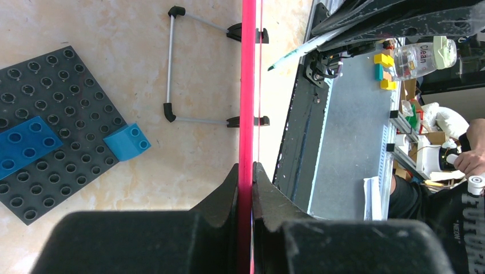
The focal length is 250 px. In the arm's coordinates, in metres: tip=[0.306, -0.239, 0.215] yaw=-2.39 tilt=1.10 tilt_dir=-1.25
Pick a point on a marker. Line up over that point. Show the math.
Marker: pixel (300, 51)
Spot straight below the gripper: (144, 162)
Offset right in the image: about 0.096 m
Offset up in the image: about 0.110 m
Image right, in the arm's axes = (cos(yaw), sin(yaw)) = (cos(-2.39), sin(-2.39)) = (-0.731, -0.683)
Image up, in the arm's axes = (-sin(yaw), cos(yaw)) = (0.683, -0.731)
Move = offset right * image right + offset up * image up = 0.096 * (-0.731, -0.683) + 0.110 * (0.683, -0.731) = (0.005, -0.146) m
New position = tip + move = (0.306, -0.239) + (0.005, -0.146) = (0.311, -0.385) m
Distance to move = sqrt(0.005^2 + (-0.146)^2) = 0.146 m
Already lined up (within 0.02 m)? 0.146 >= 0.02, so no
